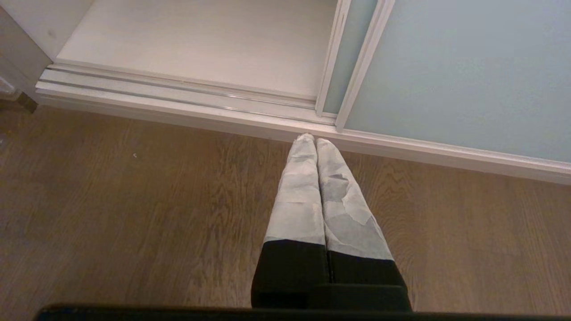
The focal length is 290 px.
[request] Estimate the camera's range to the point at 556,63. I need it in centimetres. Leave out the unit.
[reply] 45.4
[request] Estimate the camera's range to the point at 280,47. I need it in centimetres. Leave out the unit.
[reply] 80.0
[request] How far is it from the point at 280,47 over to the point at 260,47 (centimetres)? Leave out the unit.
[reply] 5.7
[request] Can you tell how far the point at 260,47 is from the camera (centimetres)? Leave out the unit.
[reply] 79.5
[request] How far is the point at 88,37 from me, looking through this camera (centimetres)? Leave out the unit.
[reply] 77.0
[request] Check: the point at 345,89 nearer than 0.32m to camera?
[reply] no
